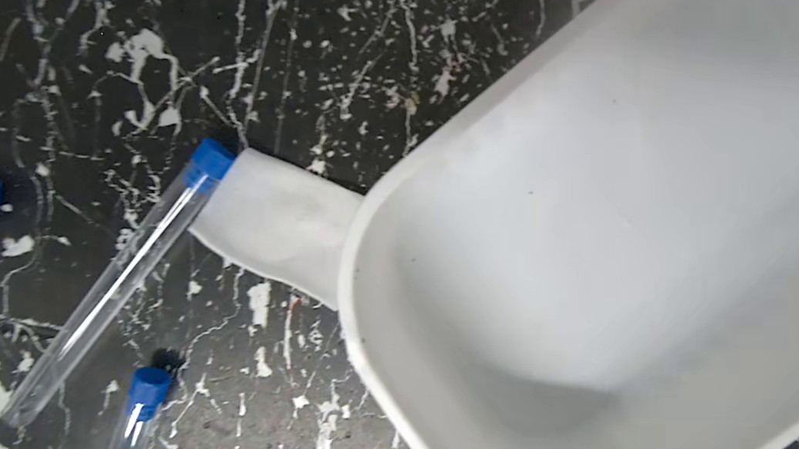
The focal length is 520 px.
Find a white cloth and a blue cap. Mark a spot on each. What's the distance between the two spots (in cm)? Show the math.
White cloth: pixel (276, 217), depth: about 23.4 cm
Blue cap: pixel (153, 381), depth: about 24.0 cm
Offset in the image plane: about 9.2 cm
Depth offset = 24.0 - 23.4 = 0.6 cm
Distance = sqrt(offset in the image plane^2 + depth offset^2) = sqrt(9.2^2 + 0.6^2) = 9.2 cm
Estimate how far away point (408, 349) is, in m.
0.247
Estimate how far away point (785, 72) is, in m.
0.239
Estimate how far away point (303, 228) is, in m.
0.236
